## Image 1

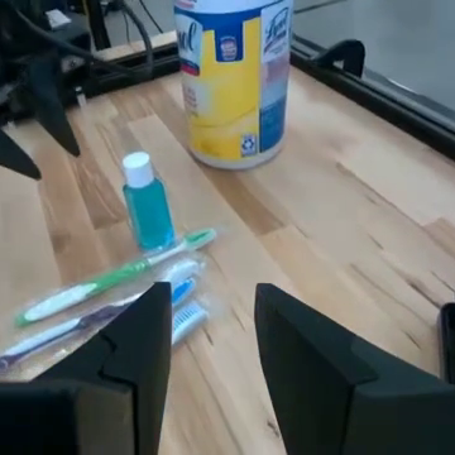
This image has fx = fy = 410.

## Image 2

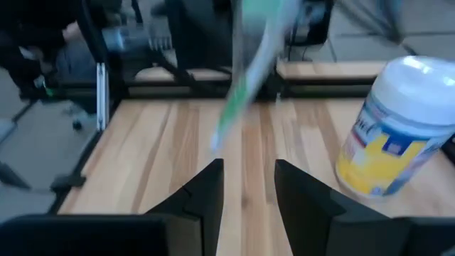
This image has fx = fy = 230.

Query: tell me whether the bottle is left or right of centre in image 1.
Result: left
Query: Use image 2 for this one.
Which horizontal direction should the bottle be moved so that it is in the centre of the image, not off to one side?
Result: left
